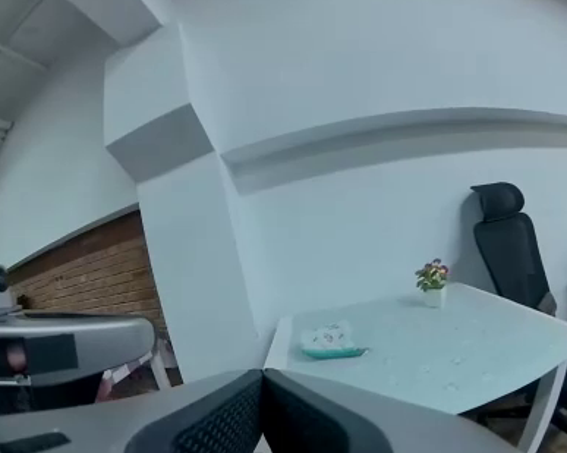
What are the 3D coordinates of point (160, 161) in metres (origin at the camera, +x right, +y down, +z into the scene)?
(-0.493, -0.275, 0.820)

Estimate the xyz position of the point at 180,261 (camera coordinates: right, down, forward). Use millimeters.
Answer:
(-411, 134, 821)

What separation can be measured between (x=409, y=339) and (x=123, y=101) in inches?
50.73

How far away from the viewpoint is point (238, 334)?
0.779m

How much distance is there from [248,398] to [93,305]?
1.617 m

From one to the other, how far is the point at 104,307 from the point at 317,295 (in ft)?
4.196

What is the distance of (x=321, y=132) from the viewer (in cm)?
90.3

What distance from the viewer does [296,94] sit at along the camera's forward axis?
0.847 metres

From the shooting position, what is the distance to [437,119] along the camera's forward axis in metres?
0.900

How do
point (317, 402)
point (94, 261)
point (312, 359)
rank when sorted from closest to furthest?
point (317, 402), point (312, 359), point (94, 261)

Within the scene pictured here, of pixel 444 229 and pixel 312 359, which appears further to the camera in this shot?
pixel 444 229

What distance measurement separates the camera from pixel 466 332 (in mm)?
453

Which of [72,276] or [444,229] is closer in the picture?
[444,229]

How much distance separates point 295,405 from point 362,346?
1.833 ft

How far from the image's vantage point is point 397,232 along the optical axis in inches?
36.65

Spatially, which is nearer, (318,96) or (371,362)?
(371,362)

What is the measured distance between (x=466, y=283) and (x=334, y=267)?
664 mm

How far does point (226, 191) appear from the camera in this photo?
835mm

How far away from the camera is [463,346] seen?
39.9 cm

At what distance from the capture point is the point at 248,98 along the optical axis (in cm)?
86.0

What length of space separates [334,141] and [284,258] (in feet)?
1.880

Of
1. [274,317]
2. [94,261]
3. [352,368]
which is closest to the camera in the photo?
[352,368]

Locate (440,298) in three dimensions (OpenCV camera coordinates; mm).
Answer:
(534, 225, 641)
